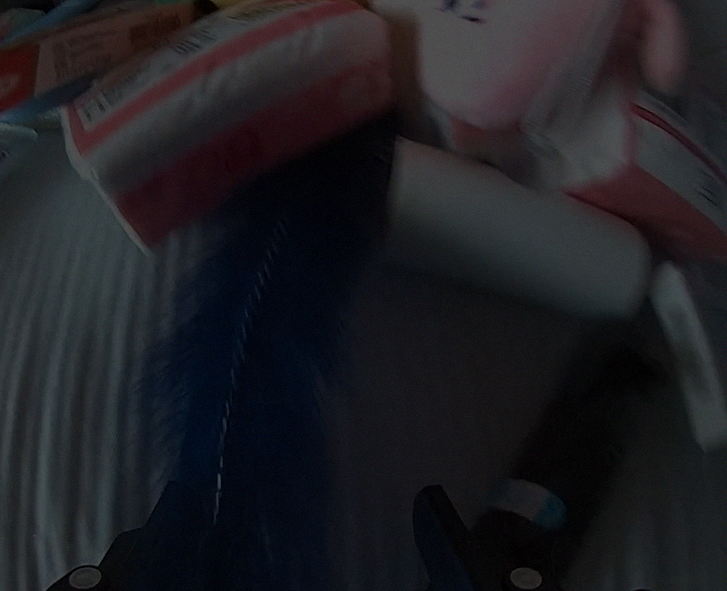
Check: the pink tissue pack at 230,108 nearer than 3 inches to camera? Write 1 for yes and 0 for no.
0
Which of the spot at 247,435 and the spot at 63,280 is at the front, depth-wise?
the spot at 247,435
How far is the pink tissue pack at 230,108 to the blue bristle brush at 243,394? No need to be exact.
around 4 inches
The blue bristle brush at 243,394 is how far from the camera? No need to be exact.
around 5 inches
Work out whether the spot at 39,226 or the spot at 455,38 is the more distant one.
the spot at 39,226
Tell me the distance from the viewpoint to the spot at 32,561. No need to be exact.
around 4 inches
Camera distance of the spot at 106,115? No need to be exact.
around 5 inches
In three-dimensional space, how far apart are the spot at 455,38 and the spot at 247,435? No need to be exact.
around 6 inches
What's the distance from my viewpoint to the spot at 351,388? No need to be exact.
around 6 inches
